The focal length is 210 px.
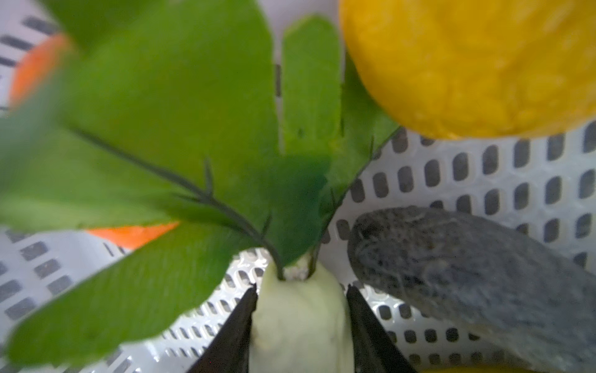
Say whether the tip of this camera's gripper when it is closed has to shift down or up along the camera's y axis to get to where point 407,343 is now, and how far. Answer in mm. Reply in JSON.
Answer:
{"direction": "down", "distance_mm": 31}

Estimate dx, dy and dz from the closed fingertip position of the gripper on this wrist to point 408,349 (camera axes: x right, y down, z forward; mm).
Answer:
(58, 34, 17)

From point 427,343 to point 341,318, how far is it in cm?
7.0

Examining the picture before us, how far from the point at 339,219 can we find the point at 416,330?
0.226 feet

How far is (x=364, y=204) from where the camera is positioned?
0.307 ft

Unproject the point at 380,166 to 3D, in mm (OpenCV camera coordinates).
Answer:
(33, -5, 87)

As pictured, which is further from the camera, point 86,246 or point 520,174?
point 86,246

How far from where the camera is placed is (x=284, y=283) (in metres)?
0.073

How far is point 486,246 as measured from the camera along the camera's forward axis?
57 mm

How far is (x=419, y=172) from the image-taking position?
0.085m

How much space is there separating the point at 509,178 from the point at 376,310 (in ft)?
0.265

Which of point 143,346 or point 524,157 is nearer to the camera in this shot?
point 524,157

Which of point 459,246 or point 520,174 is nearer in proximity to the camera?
point 459,246

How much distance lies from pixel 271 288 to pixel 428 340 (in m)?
0.093

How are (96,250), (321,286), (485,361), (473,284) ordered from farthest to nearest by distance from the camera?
1. (96,250)
2. (485,361)
3. (321,286)
4. (473,284)

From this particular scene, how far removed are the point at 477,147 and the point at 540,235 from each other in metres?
0.047

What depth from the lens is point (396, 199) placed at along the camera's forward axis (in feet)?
0.298

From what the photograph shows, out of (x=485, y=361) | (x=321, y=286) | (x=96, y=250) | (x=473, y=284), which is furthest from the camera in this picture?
(x=96, y=250)

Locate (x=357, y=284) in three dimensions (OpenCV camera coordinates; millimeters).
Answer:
(28, 50, 107)

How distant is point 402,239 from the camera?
5.9 cm

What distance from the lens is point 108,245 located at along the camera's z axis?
124 mm

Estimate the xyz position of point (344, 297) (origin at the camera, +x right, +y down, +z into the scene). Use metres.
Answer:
(0.017, 0.042, 0.080)

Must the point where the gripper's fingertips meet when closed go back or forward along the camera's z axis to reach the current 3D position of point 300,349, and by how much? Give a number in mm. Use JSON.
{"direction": "back", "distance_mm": 28}

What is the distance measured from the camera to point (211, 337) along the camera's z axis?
0.138 meters

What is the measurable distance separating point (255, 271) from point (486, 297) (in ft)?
0.314

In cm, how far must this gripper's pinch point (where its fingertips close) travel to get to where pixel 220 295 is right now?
5.7

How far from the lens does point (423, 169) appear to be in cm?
8.5
